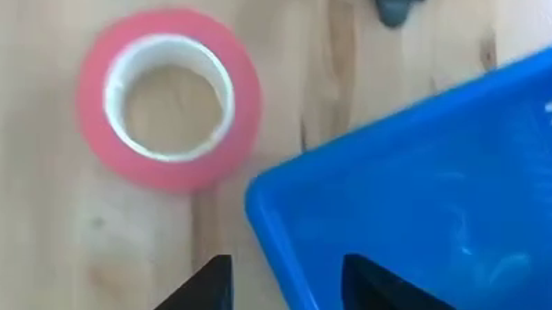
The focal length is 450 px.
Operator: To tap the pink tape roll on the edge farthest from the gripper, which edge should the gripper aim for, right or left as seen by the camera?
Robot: Left.
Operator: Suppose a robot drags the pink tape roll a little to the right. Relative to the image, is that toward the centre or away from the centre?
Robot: Toward the centre.
